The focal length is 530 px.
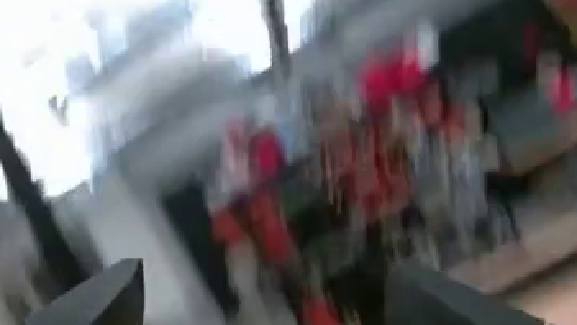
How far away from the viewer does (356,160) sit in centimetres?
232.7

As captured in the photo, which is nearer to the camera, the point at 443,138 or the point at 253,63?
the point at 443,138

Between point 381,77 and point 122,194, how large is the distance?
1445 millimetres

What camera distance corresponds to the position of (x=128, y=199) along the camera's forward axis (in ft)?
9.06

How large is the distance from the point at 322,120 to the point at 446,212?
64.0 cm

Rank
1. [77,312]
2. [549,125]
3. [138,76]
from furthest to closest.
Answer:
[138,76] → [549,125] → [77,312]

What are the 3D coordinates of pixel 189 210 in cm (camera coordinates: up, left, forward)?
(-25.7, 53.0, 276.5)

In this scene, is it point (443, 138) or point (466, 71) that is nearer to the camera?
point (443, 138)

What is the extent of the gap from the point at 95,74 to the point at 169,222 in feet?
2.80

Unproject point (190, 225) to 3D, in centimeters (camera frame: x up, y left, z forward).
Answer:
(-33.5, 52.2, 276.4)

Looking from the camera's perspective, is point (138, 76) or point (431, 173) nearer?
point (431, 173)

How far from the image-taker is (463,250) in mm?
2287

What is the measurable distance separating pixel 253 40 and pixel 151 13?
1.723ft

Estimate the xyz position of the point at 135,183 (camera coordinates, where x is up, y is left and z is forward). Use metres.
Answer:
(-0.109, 0.825, 2.763)

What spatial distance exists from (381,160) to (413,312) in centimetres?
225.2

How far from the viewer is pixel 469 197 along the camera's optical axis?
2.28 meters

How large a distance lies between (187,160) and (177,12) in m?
0.75

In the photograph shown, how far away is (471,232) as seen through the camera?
7.493 feet

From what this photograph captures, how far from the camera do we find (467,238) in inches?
90.00

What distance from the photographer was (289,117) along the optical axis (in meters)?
2.72

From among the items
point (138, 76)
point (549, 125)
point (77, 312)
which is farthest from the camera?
point (138, 76)

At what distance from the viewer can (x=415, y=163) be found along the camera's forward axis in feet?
7.56

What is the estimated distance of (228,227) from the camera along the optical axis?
2758mm
